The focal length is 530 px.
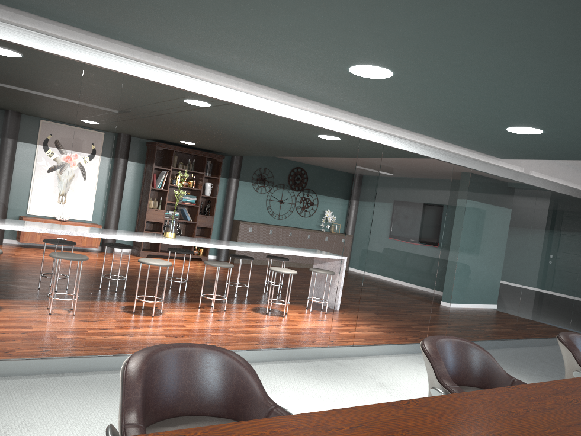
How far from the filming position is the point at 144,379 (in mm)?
1356

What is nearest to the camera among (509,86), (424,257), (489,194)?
(509,86)

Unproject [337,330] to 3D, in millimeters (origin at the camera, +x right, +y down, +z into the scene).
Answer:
(406, 963, 4518)

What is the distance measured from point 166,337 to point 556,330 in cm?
497

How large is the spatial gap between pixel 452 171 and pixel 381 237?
112 centimetres

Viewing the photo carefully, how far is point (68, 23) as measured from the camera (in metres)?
2.89

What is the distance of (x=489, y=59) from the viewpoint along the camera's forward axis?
246 cm

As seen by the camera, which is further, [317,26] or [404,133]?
[404,133]

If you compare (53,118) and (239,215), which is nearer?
(53,118)

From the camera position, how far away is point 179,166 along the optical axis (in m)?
9.36

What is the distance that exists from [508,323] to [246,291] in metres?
3.29

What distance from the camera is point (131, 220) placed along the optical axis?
9307 millimetres

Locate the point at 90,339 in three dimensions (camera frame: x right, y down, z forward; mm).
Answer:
(-1511, 917, 3973)

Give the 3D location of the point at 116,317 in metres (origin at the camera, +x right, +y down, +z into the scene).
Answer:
(-1.57, 0.89, 4.73)

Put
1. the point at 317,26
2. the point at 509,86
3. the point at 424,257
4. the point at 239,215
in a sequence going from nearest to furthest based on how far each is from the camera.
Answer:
the point at 317,26
the point at 509,86
the point at 424,257
the point at 239,215

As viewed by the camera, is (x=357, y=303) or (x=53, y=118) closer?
(x=53, y=118)

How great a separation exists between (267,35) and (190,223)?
7381mm

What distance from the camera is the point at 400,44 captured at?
243 cm

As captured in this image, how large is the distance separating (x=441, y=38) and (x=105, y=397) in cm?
255

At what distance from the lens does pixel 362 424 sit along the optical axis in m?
1.29

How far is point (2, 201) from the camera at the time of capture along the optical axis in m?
2.94

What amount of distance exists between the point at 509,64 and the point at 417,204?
2.51 metres

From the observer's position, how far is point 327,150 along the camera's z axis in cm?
687
